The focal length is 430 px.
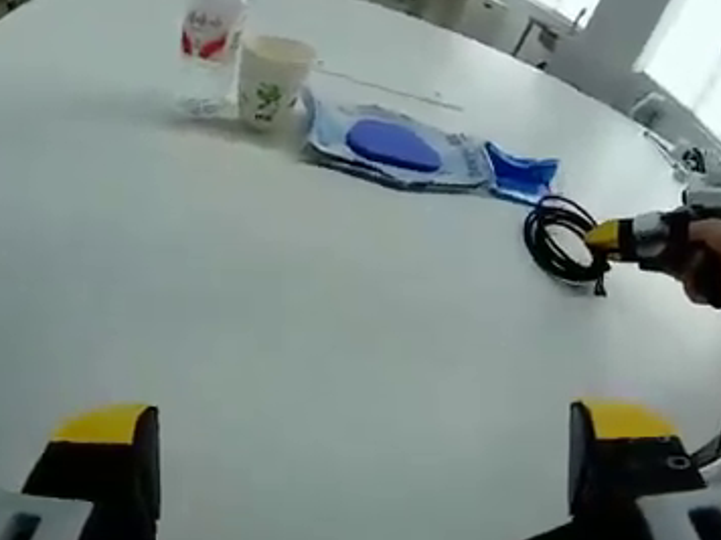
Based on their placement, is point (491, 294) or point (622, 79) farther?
point (622, 79)

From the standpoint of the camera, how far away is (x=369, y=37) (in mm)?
737

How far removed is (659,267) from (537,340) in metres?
0.179

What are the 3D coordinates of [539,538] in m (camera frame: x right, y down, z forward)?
(0.111, 0.174, 0.214)

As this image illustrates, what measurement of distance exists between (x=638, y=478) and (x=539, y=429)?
22.4 centimetres

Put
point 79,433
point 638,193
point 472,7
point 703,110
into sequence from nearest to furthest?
point 79,433
point 638,193
point 703,110
point 472,7

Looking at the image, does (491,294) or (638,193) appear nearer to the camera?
(491,294)

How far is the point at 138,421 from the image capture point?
0.096 metres

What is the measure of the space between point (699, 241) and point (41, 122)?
2.090 ft

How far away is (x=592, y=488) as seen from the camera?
77 millimetres

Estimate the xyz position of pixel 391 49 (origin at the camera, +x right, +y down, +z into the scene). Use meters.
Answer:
(0.059, -0.411, 0.724)

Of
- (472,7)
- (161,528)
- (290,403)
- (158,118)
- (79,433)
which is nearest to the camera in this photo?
(79,433)

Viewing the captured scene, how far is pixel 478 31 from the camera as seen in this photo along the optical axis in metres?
3.062

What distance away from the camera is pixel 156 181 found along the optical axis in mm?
301

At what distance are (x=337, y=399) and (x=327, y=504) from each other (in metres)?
0.065

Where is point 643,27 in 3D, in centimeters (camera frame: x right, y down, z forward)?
(193.5, -158.3, 207.3)

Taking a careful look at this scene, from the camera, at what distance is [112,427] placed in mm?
91

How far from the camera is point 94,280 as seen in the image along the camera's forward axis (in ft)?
0.748

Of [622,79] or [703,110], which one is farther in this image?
[622,79]

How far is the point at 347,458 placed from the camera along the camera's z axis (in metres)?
0.220

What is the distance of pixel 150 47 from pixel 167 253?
34.5cm

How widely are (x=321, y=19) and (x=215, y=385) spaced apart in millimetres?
745

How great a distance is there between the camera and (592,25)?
249.3cm
